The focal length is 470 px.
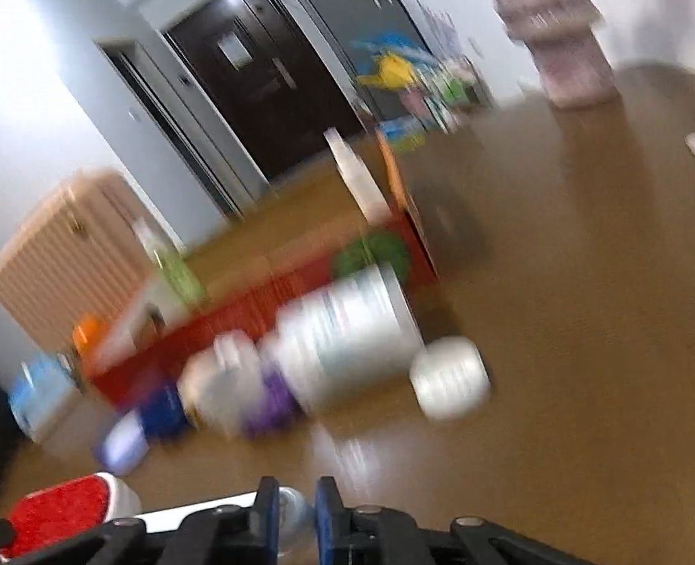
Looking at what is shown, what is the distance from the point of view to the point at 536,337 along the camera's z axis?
0.247 metres

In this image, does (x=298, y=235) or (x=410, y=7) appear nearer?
(x=298, y=235)

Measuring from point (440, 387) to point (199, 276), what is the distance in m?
0.419

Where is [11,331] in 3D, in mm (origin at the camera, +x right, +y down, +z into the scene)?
(-2803, 283, 3192)

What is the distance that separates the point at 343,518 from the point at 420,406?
15.8 cm

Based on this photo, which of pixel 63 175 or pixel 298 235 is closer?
pixel 298 235

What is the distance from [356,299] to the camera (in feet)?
0.942

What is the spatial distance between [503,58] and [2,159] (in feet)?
10.027

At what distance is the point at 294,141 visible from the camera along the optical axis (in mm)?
4760

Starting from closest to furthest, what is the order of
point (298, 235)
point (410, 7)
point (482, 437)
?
point (482, 437)
point (298, 235)
point (410, 7)

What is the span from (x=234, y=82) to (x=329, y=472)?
4.866 meters

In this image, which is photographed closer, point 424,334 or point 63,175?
point 424,334

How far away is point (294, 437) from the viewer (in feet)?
0.902

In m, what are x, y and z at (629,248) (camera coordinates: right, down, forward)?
(0.184, -0.031, 0.267)

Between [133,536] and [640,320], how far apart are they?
24.8 centimetres

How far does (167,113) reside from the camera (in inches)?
143.19

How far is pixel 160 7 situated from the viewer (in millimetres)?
3955

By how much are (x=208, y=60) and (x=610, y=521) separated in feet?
16.546

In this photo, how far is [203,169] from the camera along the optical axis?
12.420ft

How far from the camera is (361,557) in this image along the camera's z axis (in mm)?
81

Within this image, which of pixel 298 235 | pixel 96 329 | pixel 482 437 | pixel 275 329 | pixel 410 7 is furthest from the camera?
pixel 410 7

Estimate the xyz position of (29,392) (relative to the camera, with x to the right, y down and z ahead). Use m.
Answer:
(-0.434, 0.133, 0.522)

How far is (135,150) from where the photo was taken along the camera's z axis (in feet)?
9.426
